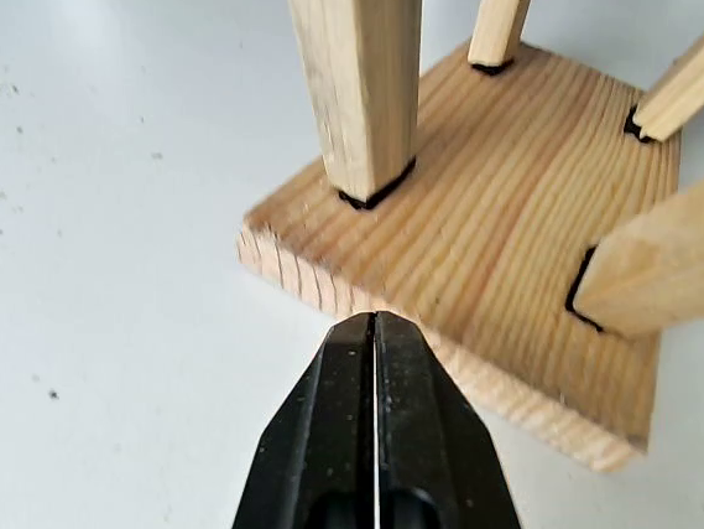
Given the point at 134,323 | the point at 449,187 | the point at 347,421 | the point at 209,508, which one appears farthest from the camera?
the point at 449,187

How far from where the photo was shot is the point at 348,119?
128 millimetres

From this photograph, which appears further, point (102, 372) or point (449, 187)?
point (449, 187)

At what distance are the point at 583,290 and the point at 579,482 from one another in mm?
63

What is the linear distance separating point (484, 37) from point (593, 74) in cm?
9.3

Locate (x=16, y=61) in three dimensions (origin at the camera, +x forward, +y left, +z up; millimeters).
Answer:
(193, 161, 97)

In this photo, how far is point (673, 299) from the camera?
0.105 meters

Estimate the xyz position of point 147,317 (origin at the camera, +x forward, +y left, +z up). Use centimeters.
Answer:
(12.1, 6.5, -1.7)

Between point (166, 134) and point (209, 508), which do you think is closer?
point (209, 508)

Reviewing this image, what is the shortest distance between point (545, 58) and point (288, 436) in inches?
10.95

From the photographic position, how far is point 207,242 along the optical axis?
14.2 centimetres

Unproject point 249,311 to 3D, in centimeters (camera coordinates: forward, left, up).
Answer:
(12.7, 3.5, -1.6)

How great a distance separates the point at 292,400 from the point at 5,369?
3.75 inches

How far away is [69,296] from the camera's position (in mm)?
122

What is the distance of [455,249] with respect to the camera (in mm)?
140

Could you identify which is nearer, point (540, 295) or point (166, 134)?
point (540, 295)

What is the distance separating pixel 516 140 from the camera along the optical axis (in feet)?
0.617

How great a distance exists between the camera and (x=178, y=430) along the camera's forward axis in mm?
102

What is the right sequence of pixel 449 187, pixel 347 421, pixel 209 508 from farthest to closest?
pixel 449 187, pixel 209 508, pixel 347 421

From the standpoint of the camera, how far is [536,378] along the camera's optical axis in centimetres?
11.3

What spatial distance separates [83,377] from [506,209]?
0.159 metres

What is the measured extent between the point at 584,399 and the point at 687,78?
178mm

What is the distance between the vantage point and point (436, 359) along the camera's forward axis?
0.236ft
